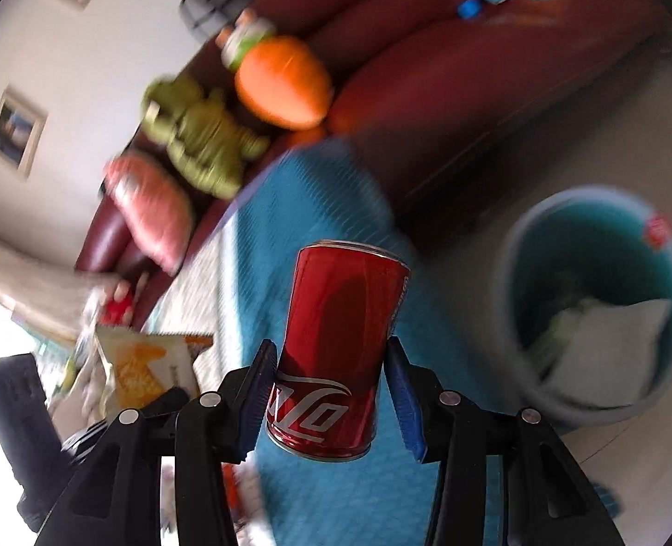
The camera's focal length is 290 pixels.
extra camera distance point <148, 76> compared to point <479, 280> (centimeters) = 14.7
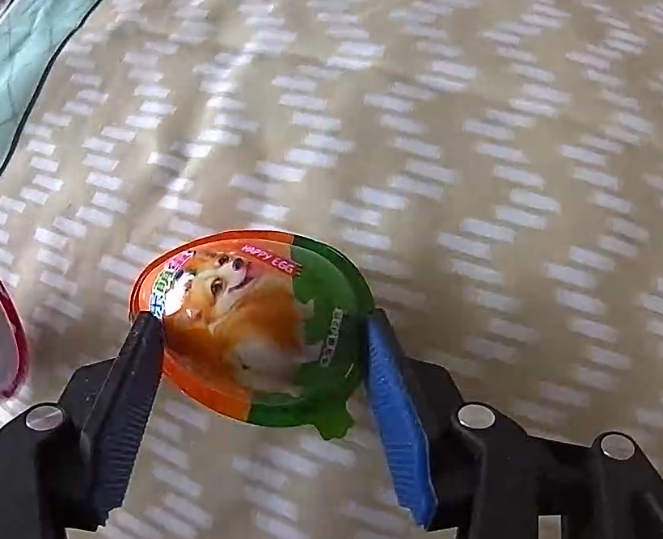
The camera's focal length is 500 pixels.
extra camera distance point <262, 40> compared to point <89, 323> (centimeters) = 2.5
